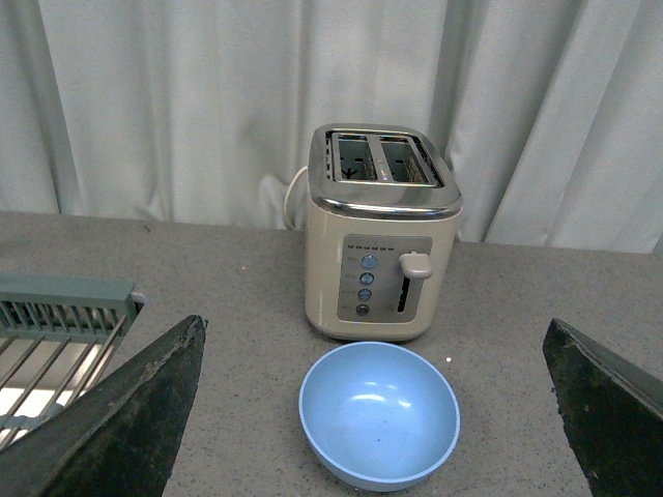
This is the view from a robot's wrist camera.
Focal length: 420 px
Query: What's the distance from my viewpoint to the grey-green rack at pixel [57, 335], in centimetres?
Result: 50.7cm
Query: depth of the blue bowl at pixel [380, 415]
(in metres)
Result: 0.399m
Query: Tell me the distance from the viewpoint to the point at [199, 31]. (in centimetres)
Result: 51.8cm
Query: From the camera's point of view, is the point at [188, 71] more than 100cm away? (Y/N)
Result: N
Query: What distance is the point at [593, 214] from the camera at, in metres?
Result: 0.637m
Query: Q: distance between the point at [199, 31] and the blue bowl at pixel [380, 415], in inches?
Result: 19.7in
